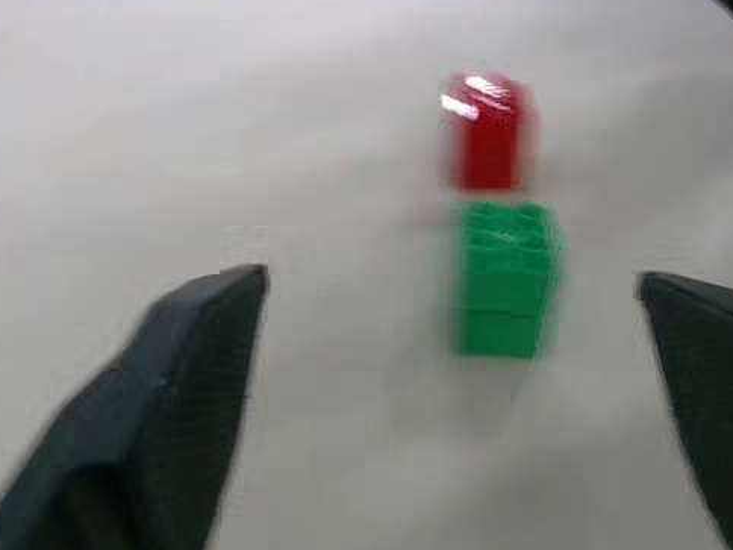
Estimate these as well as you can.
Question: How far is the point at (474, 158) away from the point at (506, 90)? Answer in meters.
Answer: 0.031 m

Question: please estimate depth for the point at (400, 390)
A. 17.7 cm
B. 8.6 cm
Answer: A. 17.7 cm

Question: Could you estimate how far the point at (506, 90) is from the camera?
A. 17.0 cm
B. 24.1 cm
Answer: B. 24.1 cm

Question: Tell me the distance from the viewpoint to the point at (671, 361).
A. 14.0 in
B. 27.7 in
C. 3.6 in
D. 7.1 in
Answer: C. 3.6 in

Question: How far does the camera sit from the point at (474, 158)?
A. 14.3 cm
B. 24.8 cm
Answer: B. 24.8 cm

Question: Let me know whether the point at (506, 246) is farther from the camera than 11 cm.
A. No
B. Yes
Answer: B. Yes

